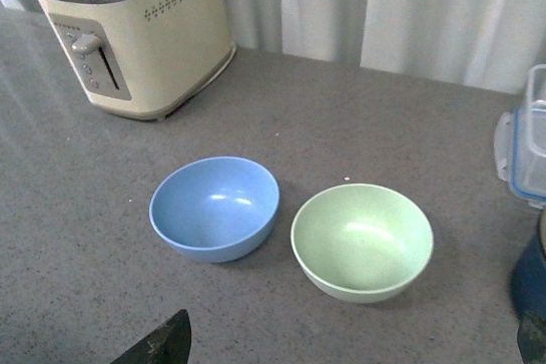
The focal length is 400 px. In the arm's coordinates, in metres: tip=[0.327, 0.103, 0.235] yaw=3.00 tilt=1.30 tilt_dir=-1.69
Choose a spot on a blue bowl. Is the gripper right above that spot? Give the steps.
Blue bowl: pixel (214, 209)
Going straight down, the gripper lands: below the image
Offset right in the image ≈ -0.136 m
Offset up in the image ≈ 0.287 m
Image right, in the arm's axes = (cos(yaw), sin(yaw)) = (cos(3.00), sin(3.00)) = (-0.990, 0.141)
Image up, in the arm's axes = (-sin(yaw), cos(yaw)) = (-0.141, -0.990)
Move = offset right × image right + offset up × image up = -0.136 × (-0.990, 0.141) + 0.287 × (-0.141, -0.990) = (0.094, -0.303) m
Goal = tip + move = (0.327, 0.103) + (0.094, -0.303) = (0.421, -0.200) m
Length of the move = √(0.094² + (-0.303)²) = 0.317 m
Lined up (within 0.02 m)? 0.317 ≥ 0.02, so no
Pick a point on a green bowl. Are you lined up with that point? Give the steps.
Green bowl: pixel (361, 237)
Going straight down, the gripper lands: below the image
Offset right in the image ≈ 0.031 m
Offset up in the image ≈ 0.248 m
Image right, in the arm's axes = (cos(yaw), sin(yaw)) = (cos(3.00), sin(3.00)) = (-0.990, 0.141)
Image up, in the arm's axes = (-sin(yaw), cos(yaw)) = (-0.141, -0.990)
Move = offset right × image right + offset up × image up = 0.031 × (-0.990, 0.141) + 0.248 × (-0.141, -0.990) = (-0.066, -0.241) m
Goal = tip + move = (0.327, 0.103) + (-0.066, -0.241) = (0.261, -0.138) m
Length of the move = √((-0.066)² + (-0.241)²) = 0.250 m
Lined up (within 0.02 m)? 0.250 ≥ 0.02, so no
